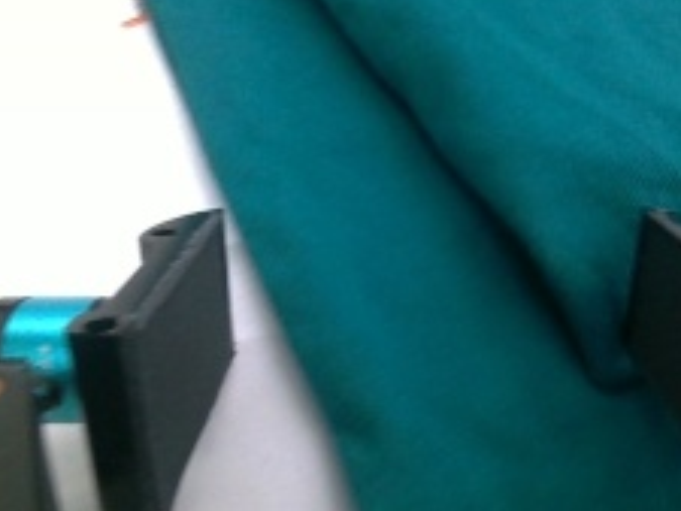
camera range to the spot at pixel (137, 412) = 67 millimetres.
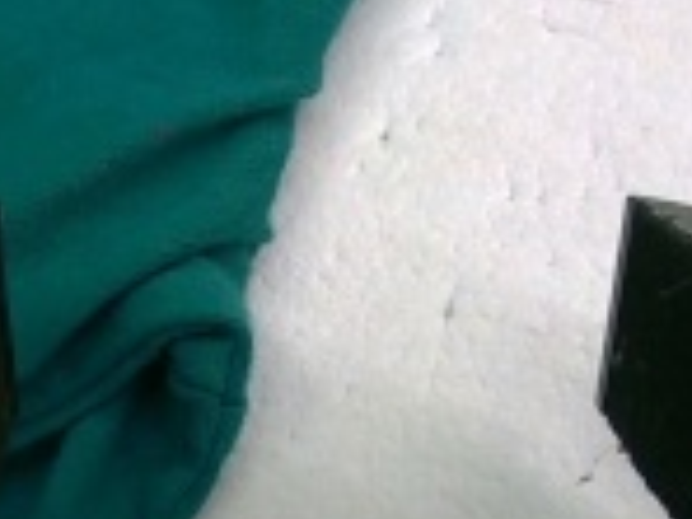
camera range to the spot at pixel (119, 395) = 120 millimetres.
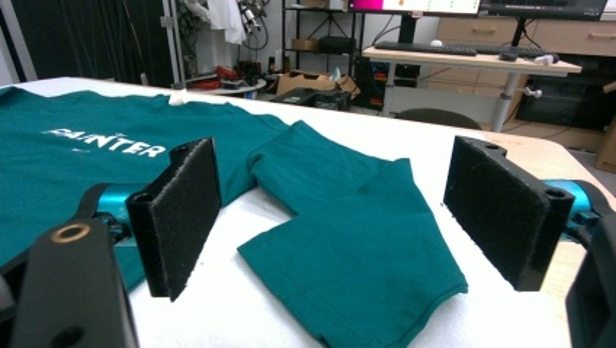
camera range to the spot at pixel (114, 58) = 1617 millimetres.
